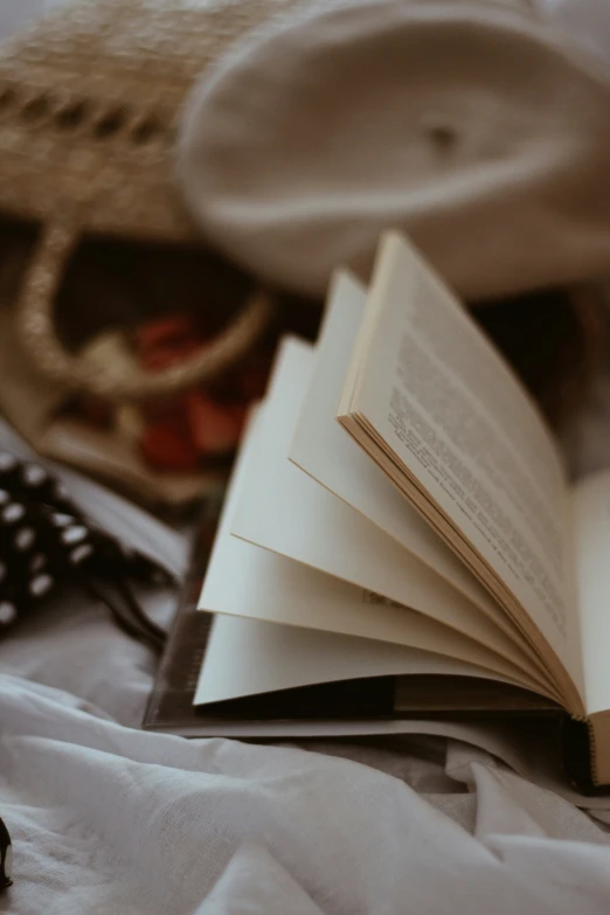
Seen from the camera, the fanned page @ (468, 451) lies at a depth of 486 mm.
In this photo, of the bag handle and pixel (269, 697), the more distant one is the bag handle.
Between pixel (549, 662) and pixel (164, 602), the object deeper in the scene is pixel (164, 602).
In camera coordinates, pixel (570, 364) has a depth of 646 mm.
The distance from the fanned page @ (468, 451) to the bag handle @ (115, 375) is 214 mm.
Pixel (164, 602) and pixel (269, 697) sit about 94 mm from each other.
